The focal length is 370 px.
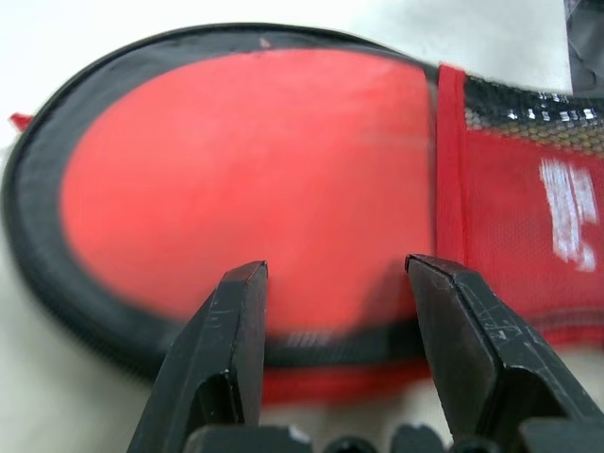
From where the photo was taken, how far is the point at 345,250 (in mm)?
105

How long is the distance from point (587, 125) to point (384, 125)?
0.070m

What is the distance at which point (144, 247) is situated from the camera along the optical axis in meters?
0.102

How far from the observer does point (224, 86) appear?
13.9 centimetres

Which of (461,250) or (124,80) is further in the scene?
(124,80)

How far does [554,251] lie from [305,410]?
0.265 ft

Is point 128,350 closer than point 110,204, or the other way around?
point 128,350

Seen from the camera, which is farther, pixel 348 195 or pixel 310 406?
pixel 348 195

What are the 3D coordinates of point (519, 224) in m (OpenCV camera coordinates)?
(0.063, -0.001, 0.108)

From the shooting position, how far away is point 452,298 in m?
0.069

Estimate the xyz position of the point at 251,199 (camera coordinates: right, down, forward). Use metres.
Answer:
(-0.015, -0.009, 0.113)

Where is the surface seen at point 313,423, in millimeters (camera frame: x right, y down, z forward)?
(2, 43, 81)

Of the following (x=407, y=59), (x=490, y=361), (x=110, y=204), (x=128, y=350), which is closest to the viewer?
(x=490, y=361)

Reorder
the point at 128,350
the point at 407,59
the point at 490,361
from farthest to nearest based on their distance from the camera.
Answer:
1. the point at 407,59
2. the point at 128,350
3. the point at 490,361

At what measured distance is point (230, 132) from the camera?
4.98 inches

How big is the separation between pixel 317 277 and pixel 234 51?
0.103 meters

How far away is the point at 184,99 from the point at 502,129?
4.39 inches

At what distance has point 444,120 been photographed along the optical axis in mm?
128

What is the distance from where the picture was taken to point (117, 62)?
13.9 centimetres

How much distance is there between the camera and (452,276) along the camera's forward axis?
7.2cm

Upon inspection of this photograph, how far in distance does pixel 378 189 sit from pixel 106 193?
0.082 m

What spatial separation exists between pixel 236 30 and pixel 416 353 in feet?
0.469

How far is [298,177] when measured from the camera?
0.116 m
